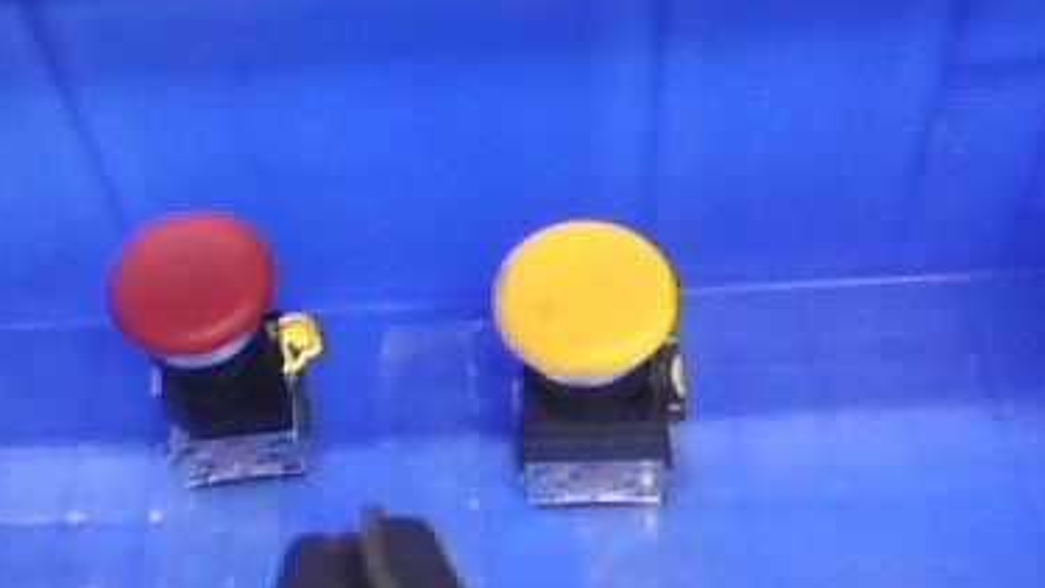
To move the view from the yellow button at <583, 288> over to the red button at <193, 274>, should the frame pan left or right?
left
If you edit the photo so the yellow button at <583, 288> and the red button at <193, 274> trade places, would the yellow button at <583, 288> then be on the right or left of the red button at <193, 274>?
left
